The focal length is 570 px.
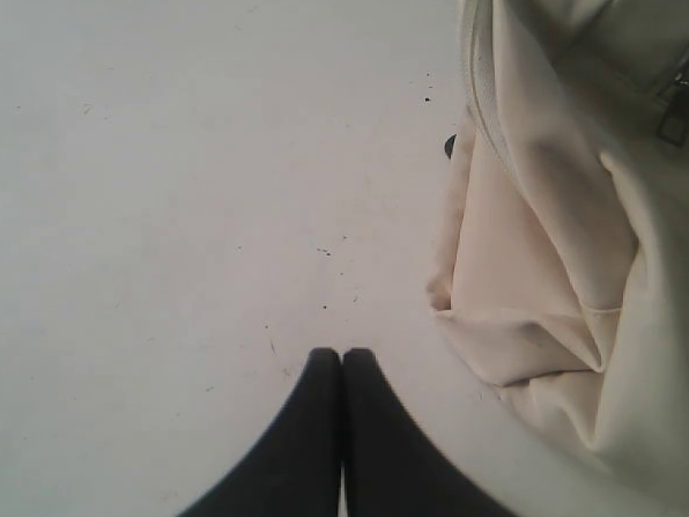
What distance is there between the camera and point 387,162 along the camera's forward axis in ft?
1.24

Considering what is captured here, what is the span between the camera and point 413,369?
0.27 m

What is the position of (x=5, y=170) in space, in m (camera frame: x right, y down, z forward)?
(-0.237, -0.061, 0.394)

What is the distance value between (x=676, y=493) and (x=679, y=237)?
85mm

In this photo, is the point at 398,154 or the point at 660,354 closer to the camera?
the point at 660,354

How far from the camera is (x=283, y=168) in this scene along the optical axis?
381mm

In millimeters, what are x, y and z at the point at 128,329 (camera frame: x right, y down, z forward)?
(-110, 36, 291)

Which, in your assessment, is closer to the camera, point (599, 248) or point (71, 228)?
point (599, 248)

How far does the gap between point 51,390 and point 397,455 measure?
241 mm

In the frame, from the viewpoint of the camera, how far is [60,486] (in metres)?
0.24

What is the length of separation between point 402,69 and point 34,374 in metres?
0.34

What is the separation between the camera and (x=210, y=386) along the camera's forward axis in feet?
0.87

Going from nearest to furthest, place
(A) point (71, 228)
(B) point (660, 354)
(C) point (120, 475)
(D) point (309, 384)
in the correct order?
(D) point (309, 384) < (B) point (660, 354) < (C) point (120, 475) < (A) point (71, 228)

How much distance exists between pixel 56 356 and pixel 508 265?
221 mm

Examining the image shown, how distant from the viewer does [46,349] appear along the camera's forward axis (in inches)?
11.21

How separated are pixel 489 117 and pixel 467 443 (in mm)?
132

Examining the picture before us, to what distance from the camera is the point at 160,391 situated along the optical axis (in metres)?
0.26

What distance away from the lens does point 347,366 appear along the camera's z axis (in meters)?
0.11

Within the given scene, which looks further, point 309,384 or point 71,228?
point 71,228

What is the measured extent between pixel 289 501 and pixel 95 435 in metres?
0.22

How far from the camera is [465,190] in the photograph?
1.053 ft

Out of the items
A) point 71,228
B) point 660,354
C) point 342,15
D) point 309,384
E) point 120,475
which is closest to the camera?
point 309,384

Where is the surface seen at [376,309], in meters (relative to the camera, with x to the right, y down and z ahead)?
(0.016, 0.026, 0.291)
